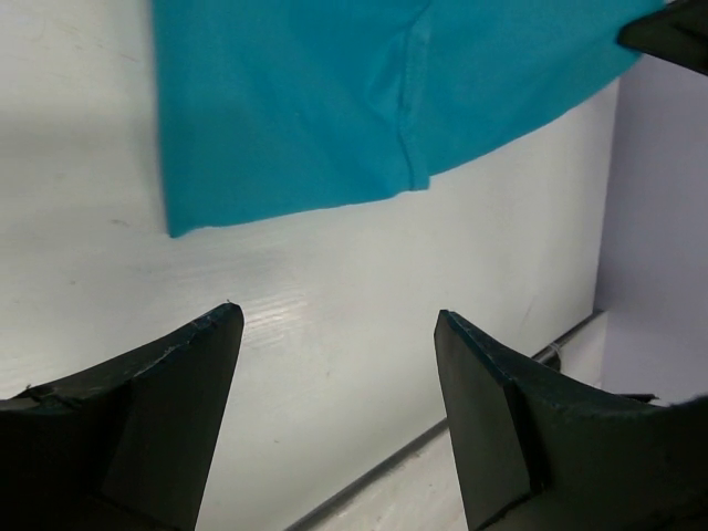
What's the range from the camera to the surface at column 70, row 94? In inches, please.
Roughly 7.3 inches.

How far do you reckon the surface at column 605, row 144 is from the surface at column 594, row 337? In inches, please.
Roughly 12.0 inches.

The surface at column 594, row 337 and the surface at column 496, row 137: which one is nearer to the camera?
The surface at column 496, row 137.

camera to the surface at column 31, row 68 distance pls
In inches, please.
Roughly 6.9 inches.

Which is more close to camera, the surface at column 471, row 350 or the surface at column 254, row 366?
The surface at column 471, row 350.

Estimate the camera's range to the surface at column 605, row 144. In inches, please.
Roughly 24.2 inches.

From the surface at column 496, row 137, how far is the surface at column 70, row 94? In inches, please.
Roughly 12.6 inches.

